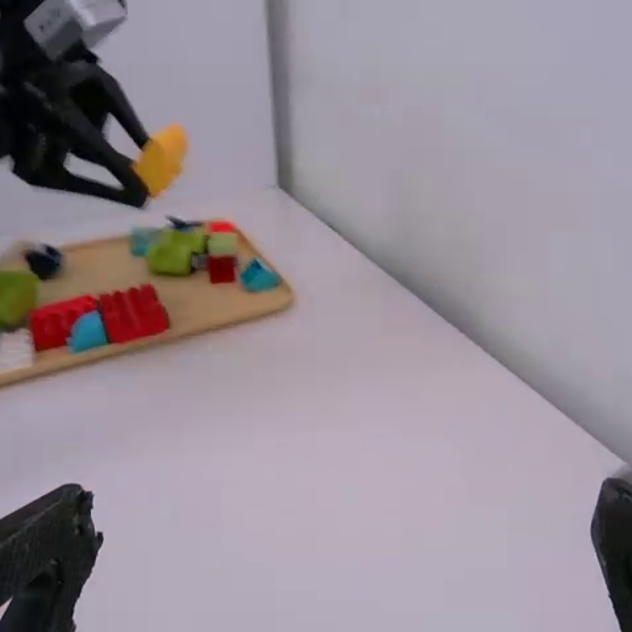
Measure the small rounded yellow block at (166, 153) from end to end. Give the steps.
Actual span ≈ 4.8 cm
Opposite edges: (144, 182), (185, 131)
Span in pixels = √((185 − 144)² + (182 − 131)²) = 65 px
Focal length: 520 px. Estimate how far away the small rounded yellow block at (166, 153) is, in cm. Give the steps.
Depth = focal length × actual span ÷ span in pixels = 520 × 4.8 ÷ 65 = 38.4 cm
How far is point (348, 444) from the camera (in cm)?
42.0
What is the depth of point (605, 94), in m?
0.38
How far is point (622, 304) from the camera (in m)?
0.41
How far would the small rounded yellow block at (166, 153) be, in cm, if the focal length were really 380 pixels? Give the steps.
Depth = focal length × actual span ÷ span in pixels = 380 × 4.8 ÷ 65 = 28.1 cm
